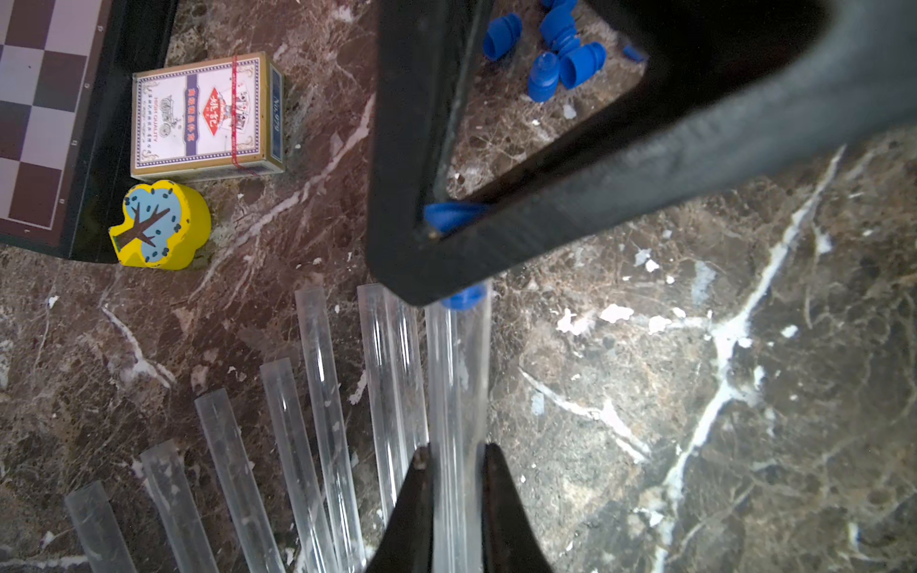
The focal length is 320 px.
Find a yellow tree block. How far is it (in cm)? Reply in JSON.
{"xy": [164, 229], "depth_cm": 18.8}
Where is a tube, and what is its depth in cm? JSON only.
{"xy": [215, 410], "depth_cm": 19.0}
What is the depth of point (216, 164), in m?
0.18
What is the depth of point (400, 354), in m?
0.18
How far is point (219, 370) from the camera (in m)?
0.19
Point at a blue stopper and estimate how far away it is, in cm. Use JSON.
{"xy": [584, 60], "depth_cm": 16.0}
